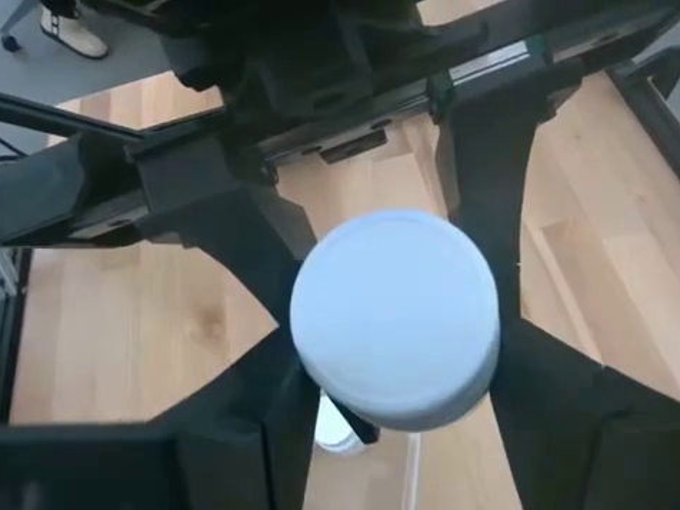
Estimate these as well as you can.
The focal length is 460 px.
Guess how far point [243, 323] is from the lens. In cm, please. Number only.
47.0
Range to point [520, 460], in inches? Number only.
3.1
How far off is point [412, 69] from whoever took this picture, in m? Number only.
0.111
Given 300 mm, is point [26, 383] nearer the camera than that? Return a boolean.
false
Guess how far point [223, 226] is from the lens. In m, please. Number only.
0.114
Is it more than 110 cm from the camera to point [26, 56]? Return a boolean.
true
